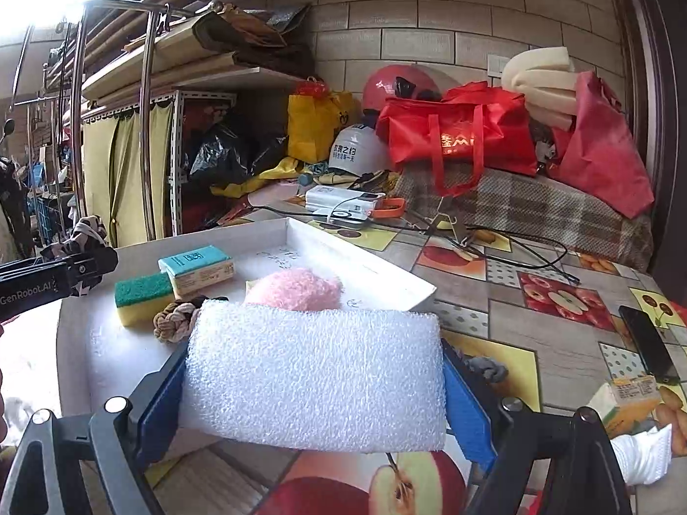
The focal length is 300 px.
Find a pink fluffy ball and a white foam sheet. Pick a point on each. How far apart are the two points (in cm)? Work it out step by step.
Pink fluffy ball: at (296, 289), depth ≈ 20.3 cm
White foam sheet: at (318, 373), depth ≈ 9.3 cm
Gap in the image plane ≈ 2.1 cm
Depth gap = 20.3 - 9.3 = 11.0 cm
Straight-line distance = sqrt(gap in the image plane^2 + depth gap^2) = sqrt(2.1^2 + 11.0^2) = 11.2 cm
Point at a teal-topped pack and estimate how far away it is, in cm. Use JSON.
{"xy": [198, 270], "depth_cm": 29.6}
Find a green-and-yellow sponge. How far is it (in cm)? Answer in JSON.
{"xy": [144, 301], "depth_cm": 23.7}
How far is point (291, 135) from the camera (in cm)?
92.7
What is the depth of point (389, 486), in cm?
13.3
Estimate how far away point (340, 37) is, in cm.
95.8
